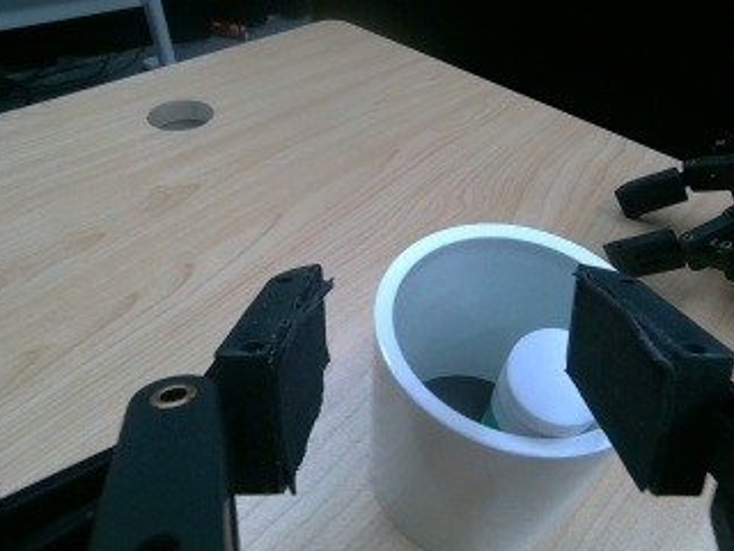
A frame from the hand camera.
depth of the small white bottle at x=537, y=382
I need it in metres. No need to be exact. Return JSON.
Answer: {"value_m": 0.17}
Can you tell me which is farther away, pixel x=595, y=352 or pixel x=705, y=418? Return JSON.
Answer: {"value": "pixel x=595, y=352"}
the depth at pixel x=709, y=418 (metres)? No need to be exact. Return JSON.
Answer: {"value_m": 0.07}
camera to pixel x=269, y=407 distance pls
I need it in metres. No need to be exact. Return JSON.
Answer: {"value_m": 0.07}
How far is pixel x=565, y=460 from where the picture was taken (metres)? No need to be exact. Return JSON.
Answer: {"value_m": 0.15}
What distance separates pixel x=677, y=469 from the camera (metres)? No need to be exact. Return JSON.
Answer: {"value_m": 0.07}
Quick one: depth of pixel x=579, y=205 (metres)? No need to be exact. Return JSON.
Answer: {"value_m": 0.45}
